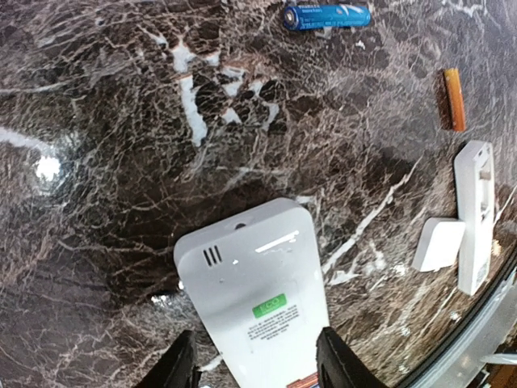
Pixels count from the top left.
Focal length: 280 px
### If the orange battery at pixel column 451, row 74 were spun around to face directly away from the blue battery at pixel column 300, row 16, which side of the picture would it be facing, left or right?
right

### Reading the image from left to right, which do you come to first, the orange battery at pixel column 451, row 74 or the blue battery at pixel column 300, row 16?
the blue battery

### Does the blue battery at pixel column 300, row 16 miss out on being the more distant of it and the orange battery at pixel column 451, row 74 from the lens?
yes

